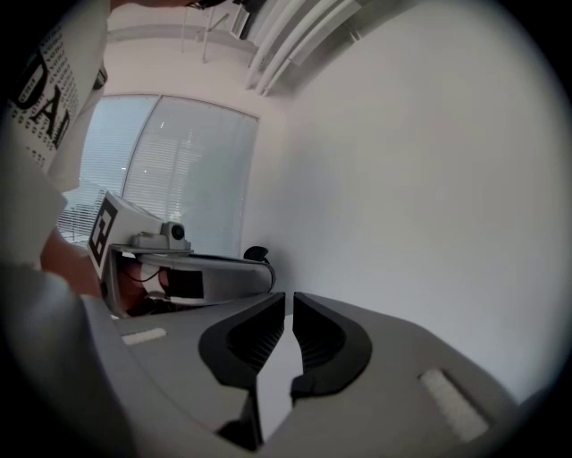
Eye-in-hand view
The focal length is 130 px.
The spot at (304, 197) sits nine hundred ninety-one millimetres from the camera.
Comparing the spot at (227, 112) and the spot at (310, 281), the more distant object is the spot at (227, 112).
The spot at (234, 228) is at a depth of one thousand two hundred seventy-two millimetres.
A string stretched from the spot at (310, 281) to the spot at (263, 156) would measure one thousand three hundred thirteen millimetres.
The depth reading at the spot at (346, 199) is six hundred seventy-nine millimetres.
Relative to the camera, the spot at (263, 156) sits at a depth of one thousand three hundred seventy-five millimetres.
